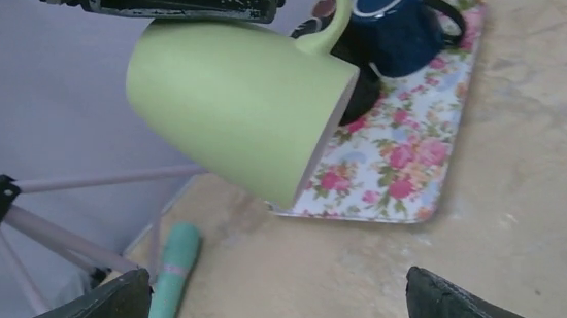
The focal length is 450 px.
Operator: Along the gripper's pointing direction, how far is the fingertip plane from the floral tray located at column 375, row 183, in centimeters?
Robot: about 27.9 centimeters
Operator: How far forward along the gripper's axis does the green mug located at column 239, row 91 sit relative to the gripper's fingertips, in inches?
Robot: about 4.0 inches
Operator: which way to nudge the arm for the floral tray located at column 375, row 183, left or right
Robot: right
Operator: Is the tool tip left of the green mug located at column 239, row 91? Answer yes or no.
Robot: no
